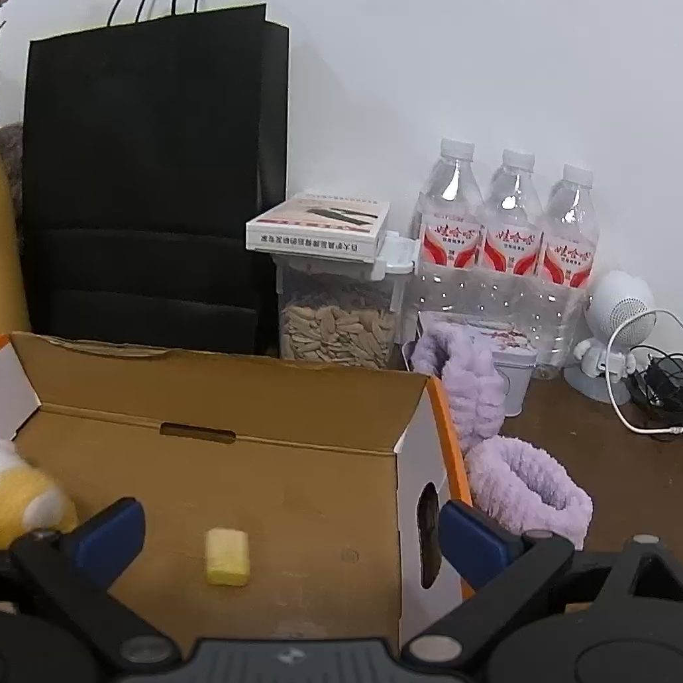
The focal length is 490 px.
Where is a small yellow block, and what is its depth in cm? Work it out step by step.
Location: (227, 545)
Edge pixels: (205, 557), (248, 557)
Apparent size = 248 - 205 = 43 px
Actual size ≈ 2.3 cm
Distance from the camera = focal length * actual size / apparent size = 490 * 2.3 / 43 = 26.2 cm
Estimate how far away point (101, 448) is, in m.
0.34
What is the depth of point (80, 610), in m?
0.06
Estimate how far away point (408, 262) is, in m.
0.37
